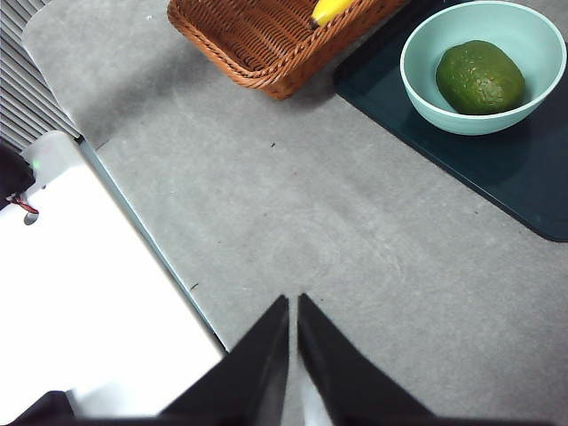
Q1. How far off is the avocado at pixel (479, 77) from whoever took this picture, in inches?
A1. Approximately 12.4 inches

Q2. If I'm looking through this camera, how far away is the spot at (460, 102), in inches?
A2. Approximately 13.0 inches

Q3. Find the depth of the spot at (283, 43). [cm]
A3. Approximately 45.2 centimetres

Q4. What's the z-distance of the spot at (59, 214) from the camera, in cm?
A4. Approximately 44.4 centimetres

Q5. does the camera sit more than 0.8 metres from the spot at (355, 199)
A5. No

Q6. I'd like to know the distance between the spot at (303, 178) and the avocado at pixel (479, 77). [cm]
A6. Approximately 16.8 centimetres

